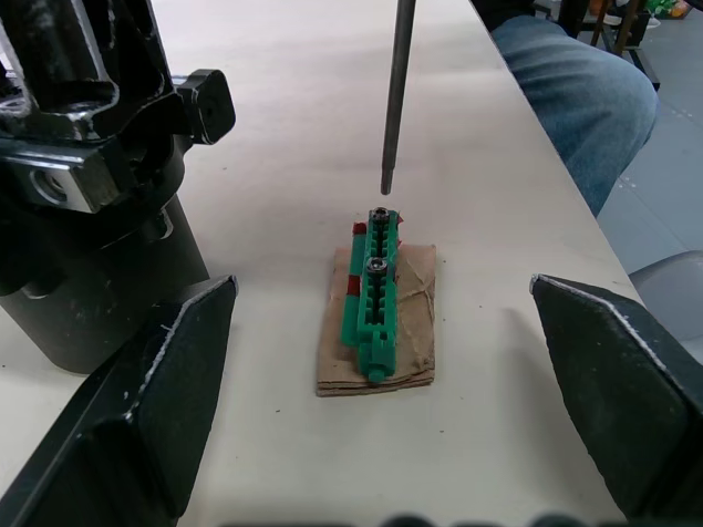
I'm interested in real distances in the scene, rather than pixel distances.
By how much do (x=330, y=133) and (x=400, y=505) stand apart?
0.148 m

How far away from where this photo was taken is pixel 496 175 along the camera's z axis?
15.7cm

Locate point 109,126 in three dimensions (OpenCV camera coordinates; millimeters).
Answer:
(-38, -21, 67)

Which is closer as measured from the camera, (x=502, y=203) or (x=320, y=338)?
(x=320, y=338)

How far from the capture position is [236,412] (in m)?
0.095

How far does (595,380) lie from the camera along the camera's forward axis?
0.074 metres

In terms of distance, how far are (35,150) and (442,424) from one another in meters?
0.088

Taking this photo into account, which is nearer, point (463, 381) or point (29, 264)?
point (29, 264)

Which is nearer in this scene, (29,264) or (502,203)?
(29,264)

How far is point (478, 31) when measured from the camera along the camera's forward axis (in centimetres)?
28.6

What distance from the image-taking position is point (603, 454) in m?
0.071

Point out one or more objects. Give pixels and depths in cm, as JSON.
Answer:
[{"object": "small green-topped tan block", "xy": [378, 320], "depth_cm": 9.7}]

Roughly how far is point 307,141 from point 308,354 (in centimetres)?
10.8

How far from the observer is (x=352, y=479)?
0.083 metres

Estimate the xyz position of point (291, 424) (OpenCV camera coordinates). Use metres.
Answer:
(-0.013, 0.034, 0.092)

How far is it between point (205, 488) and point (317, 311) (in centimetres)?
4.7

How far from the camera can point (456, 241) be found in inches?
5.15

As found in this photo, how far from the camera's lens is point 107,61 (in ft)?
0.214
